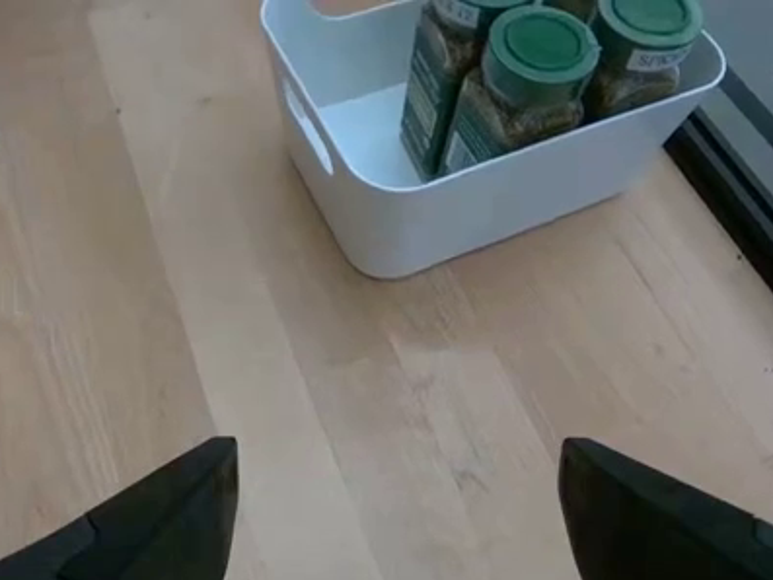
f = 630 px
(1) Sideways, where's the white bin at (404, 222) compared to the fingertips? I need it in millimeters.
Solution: It's 16 millimeters to the right.
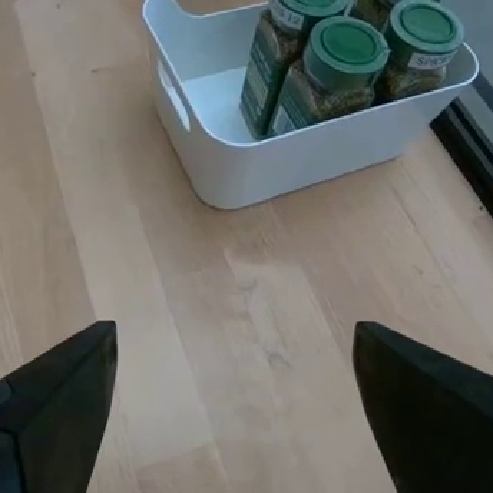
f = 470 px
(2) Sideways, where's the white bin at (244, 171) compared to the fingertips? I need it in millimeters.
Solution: It's 20 millimeters to the right.
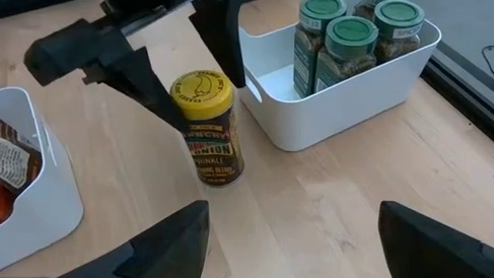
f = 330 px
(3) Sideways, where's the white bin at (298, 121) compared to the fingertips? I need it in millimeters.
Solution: It's 21 millimeters to the right.
